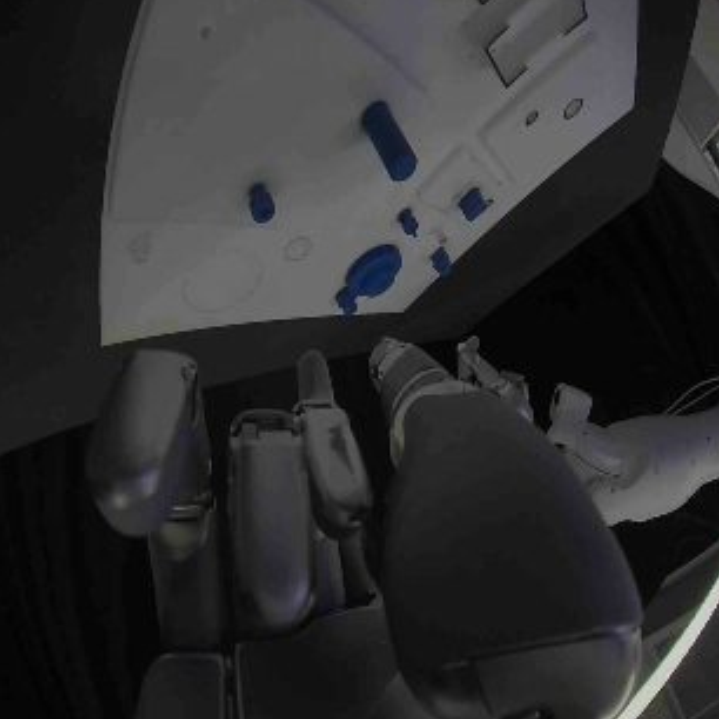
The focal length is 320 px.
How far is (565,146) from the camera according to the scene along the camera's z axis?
26.3cm

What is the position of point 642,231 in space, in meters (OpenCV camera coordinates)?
(1.061, -0.448, 0.877)

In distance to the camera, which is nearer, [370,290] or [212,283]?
[212,283]

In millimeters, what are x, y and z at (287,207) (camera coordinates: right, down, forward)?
(-46, -77, 192)

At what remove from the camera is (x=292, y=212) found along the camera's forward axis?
197 mm

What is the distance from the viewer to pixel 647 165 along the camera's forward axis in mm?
368

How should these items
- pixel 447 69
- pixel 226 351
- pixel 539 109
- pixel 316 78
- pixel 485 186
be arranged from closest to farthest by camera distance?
pixel 316 78 < pixel 447 69 < pixel 539 109 < pixel 485 186 < pixel 226 351

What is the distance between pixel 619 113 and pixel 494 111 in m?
0.19

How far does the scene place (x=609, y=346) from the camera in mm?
853

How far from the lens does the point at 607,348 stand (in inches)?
33.63

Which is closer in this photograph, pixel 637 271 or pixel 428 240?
pixel 428 240

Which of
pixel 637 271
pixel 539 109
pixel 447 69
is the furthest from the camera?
pixel 637 271

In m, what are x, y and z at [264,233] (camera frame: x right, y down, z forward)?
(-0.068, -0.072, 0.216)

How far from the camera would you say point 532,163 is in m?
0.27

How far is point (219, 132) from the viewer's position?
129 mm

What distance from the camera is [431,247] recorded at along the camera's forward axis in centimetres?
35.5

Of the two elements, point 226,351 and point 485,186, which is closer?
point 485,186

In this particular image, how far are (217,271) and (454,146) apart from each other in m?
0.19

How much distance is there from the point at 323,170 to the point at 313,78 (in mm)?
52

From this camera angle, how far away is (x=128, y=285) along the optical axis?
180 mm

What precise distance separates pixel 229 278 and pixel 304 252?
6.3cm

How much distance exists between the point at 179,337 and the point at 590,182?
1.767ft

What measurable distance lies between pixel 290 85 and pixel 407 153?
0.204ft
